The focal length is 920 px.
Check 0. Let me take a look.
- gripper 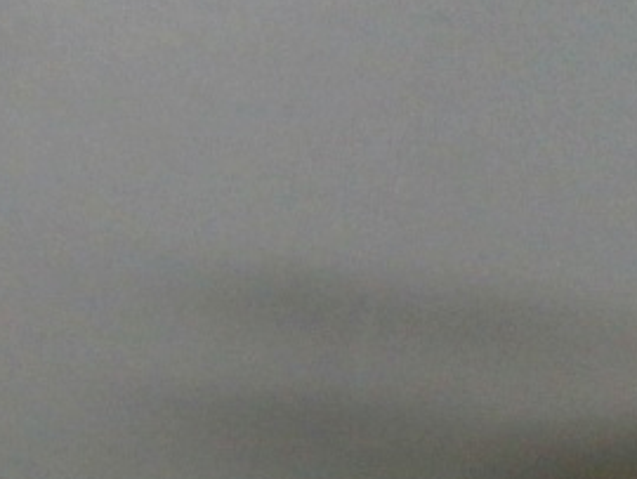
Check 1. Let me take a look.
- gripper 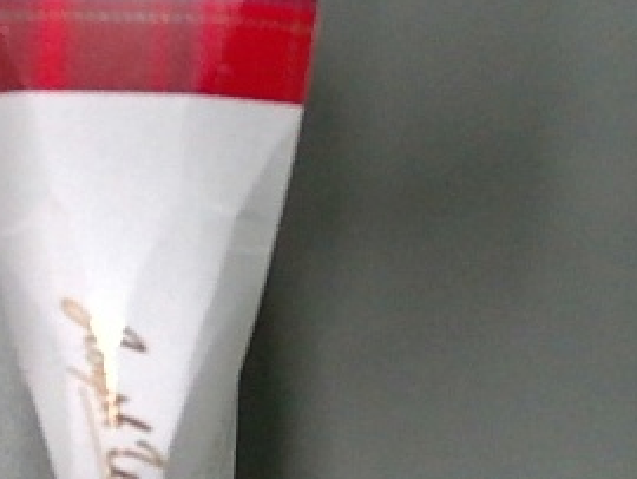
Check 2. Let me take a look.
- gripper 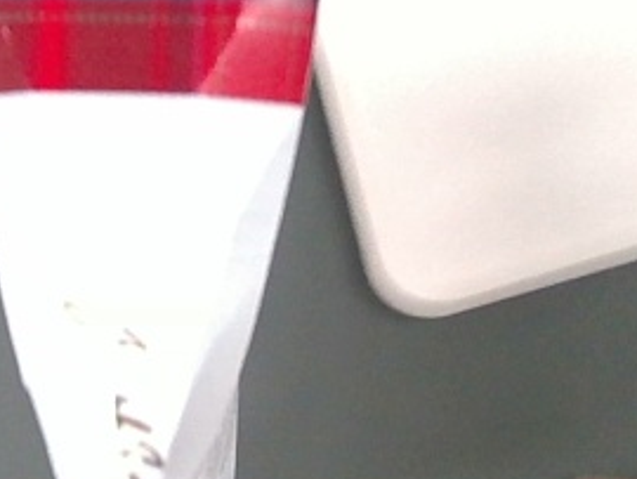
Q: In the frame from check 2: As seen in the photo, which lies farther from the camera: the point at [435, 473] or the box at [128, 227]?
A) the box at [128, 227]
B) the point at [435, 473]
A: B
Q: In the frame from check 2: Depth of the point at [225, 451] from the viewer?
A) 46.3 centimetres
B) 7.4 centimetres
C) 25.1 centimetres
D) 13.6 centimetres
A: A
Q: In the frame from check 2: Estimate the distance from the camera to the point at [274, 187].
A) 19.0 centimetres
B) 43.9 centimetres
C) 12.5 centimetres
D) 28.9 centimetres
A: C
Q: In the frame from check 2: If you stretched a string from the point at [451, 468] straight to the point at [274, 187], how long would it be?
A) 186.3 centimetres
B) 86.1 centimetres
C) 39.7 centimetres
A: C
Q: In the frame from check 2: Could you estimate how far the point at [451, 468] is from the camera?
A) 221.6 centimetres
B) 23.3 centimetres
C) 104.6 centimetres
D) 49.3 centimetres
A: D
